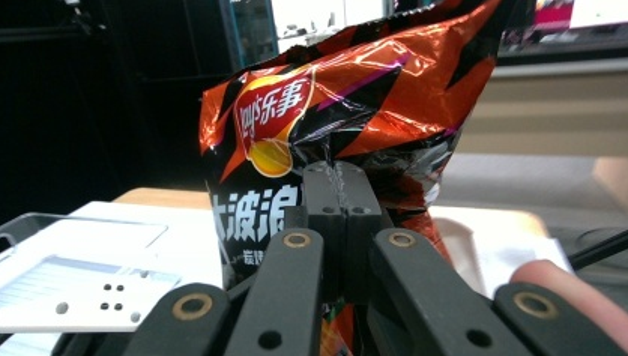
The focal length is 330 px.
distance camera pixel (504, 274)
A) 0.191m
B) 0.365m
B) 0.365m

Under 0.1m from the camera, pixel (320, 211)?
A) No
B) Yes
B) Yes

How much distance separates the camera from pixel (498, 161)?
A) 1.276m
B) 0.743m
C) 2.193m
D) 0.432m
C) 2.193m

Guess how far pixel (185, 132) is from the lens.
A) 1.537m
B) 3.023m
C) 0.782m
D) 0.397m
A) 1.537m

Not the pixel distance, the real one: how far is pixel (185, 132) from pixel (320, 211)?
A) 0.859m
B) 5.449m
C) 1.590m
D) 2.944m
C) 1.590m

